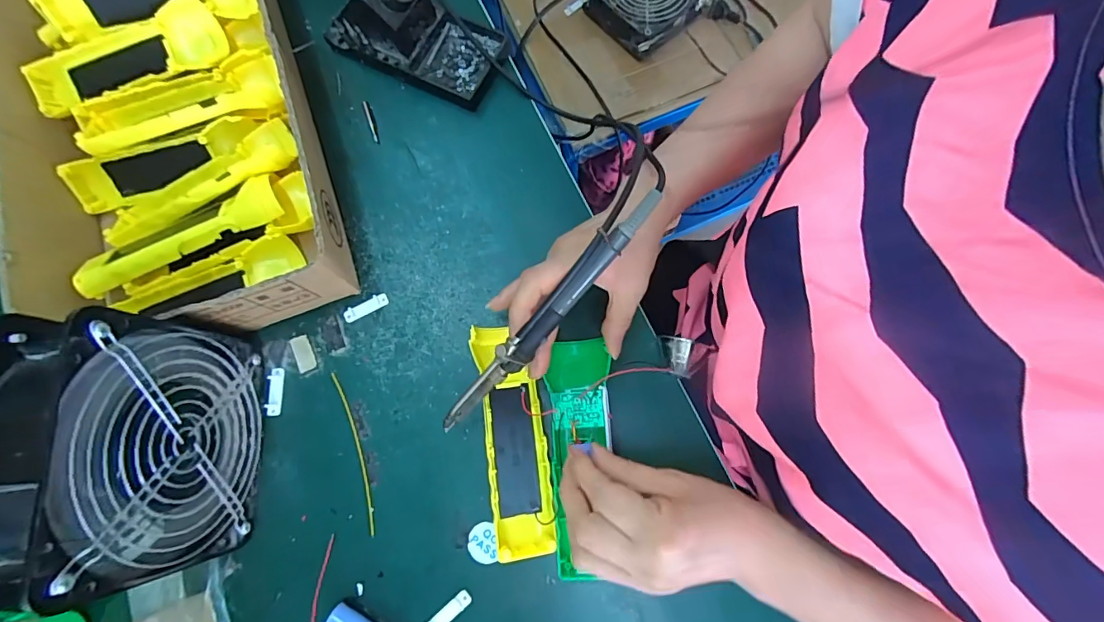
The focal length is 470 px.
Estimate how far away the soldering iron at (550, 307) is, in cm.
29.9
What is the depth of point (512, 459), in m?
0.33
